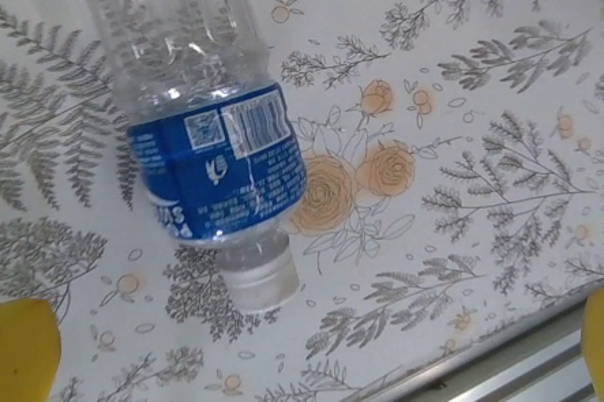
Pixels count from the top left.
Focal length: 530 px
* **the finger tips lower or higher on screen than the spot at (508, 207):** lower
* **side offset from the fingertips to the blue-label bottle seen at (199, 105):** 4 cm left
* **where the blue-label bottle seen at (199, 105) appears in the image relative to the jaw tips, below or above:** above
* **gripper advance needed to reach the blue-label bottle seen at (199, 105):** 10 cm
